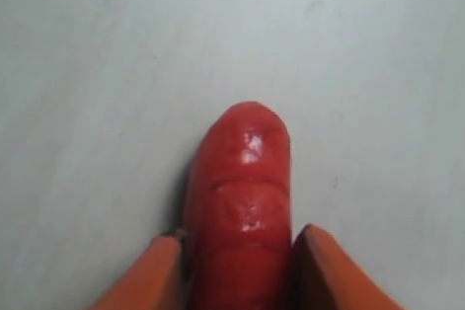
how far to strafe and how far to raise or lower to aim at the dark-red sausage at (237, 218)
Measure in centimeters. 0.1 cm left; 1.9 cm up
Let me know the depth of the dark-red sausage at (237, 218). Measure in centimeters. 10.5 cm
